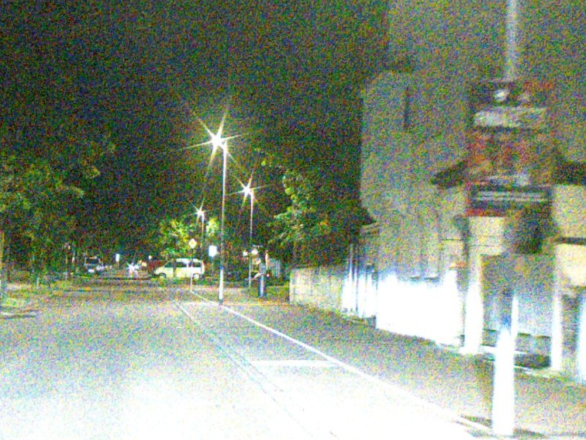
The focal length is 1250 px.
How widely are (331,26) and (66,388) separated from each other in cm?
5229

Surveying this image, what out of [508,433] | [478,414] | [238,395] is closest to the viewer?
[508,433]

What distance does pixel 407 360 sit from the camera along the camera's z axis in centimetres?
2013

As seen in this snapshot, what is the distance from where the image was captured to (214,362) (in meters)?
19.9

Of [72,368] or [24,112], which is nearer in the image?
[72,368]

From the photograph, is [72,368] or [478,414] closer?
[478,414]

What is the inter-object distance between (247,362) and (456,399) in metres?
5.59

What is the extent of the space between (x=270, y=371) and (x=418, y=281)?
397 inches

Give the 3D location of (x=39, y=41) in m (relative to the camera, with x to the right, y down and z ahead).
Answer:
(-9.26, -6.23, 45.44)

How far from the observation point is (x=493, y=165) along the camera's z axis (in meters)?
11.6

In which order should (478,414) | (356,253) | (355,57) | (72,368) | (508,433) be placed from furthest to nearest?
(355,57), (356,253), (72,368), (478,414), (508,433)

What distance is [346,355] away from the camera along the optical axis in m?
20.9

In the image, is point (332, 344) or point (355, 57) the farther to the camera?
point (355, 57)

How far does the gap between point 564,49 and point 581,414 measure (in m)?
11.3

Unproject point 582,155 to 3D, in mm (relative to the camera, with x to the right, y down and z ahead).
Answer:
(5050, -1069, 22624)

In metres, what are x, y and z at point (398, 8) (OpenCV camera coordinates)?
(2.47, -4.77, 30.35)

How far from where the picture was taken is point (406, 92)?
1125 inches

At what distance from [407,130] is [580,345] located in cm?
1117

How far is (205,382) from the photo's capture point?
16415mm

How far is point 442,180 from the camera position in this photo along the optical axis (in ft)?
80.9

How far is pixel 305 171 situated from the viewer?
44405 millimetres

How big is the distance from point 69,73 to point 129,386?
97.7 feet

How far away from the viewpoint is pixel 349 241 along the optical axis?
37.4m
